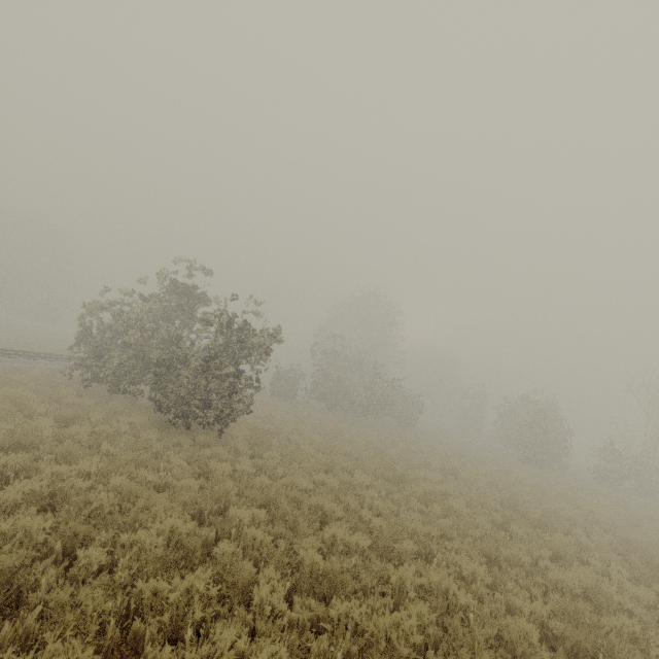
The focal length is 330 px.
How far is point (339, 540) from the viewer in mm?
6656

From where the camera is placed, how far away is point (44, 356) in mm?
20422

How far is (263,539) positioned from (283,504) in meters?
1.65

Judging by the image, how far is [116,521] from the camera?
5.81 m

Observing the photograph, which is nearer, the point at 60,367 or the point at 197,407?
the point at 197,407

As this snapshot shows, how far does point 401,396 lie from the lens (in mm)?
34969

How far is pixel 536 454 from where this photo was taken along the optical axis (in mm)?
26734

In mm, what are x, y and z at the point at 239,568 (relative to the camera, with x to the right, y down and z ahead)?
(-1400, 3721, 5121)

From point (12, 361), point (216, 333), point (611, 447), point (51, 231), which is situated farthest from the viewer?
point (51, 231)

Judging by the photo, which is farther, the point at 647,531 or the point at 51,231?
the point at 51,231

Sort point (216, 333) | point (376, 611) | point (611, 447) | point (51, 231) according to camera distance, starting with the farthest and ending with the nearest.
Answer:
point (51, 231) > point (611, 447) > point (216, 333) > point (376, 611)

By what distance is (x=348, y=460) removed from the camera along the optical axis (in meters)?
13.4

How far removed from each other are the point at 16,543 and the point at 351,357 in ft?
101

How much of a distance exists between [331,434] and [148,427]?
35.2ft

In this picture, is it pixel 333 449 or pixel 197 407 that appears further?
pixel 333 449

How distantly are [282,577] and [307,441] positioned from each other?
1032 centimetres

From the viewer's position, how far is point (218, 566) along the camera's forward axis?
16.2 feet

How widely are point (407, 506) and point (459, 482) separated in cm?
637

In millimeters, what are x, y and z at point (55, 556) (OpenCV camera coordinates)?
(-3845, 3182, 4617)

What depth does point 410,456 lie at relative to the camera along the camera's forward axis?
18.8 meters

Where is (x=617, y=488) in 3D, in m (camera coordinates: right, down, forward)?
(21.45, 11.86, 24.56)
